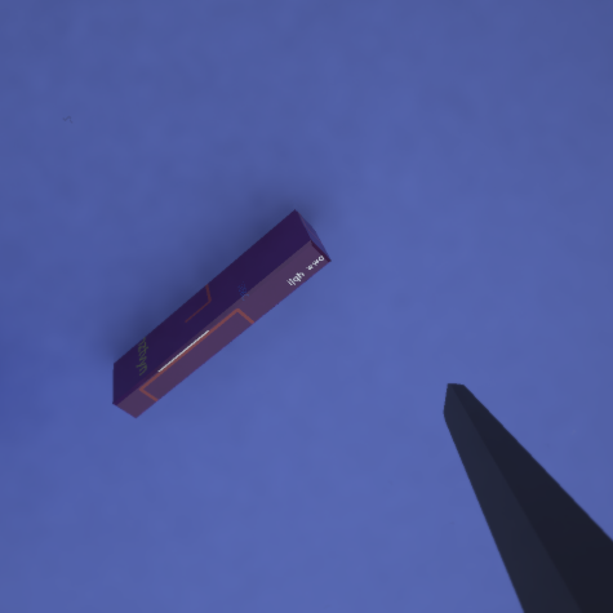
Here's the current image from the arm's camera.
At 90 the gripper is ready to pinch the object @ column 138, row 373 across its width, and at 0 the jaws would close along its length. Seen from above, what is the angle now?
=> about 41 degrees
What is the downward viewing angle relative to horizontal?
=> about 53 degrees
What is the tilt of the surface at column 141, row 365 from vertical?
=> about 0 degrees
